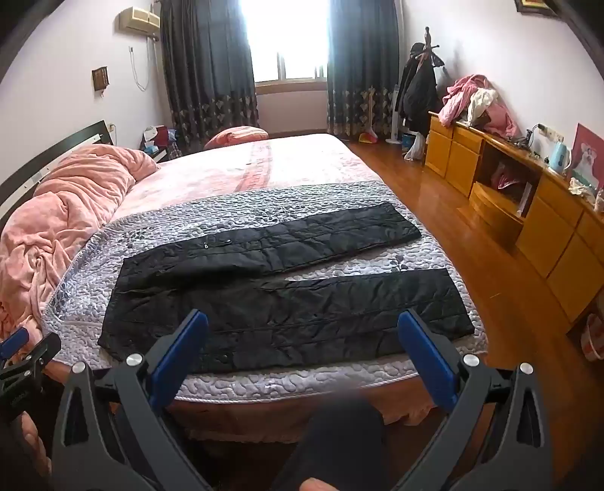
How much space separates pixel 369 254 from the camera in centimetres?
61.3

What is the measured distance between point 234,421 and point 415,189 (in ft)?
7.132

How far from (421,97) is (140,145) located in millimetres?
3186

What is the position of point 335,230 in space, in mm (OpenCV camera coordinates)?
(92, -53, 673)

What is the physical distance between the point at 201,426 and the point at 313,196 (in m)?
0.826

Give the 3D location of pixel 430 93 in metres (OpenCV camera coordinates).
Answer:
(1.347, -1.645, 1.766)

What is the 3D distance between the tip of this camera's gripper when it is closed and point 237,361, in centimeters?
36.2

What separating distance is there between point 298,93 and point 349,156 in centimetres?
229.1

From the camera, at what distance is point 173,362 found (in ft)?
0.258

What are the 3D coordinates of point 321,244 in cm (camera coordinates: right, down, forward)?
(5.0, -1.2, 62.8)

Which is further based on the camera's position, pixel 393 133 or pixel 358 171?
pixel 393 133

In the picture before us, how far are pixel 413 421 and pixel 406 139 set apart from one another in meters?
3.144

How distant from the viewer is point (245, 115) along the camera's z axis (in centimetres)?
275.9

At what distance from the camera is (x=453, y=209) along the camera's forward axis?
5.381 ft

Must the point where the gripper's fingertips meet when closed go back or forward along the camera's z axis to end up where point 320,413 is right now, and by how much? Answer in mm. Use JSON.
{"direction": "forward", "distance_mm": 193}

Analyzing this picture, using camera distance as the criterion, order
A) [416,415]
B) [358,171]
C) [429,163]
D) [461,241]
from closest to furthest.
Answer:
[416,415] < [358,171] < [461,241] < [429,163]

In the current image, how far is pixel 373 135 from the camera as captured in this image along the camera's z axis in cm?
304.3

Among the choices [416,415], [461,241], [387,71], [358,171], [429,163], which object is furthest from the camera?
[387,71]

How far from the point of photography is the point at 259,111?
2.813m

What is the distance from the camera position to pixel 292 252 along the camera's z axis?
610 mm

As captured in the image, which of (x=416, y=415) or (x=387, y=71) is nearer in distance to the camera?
(x=416, y=415)

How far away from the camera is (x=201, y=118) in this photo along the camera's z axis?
2.689 metres

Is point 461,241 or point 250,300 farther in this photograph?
point 461,241

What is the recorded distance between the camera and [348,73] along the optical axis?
253.4 cm

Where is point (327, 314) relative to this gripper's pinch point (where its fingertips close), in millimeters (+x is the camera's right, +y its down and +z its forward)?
(50, 103, 348)

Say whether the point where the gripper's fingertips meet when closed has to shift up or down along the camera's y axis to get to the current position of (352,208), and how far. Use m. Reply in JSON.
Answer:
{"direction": "up", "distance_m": 0.174}

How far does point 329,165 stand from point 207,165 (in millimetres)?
751
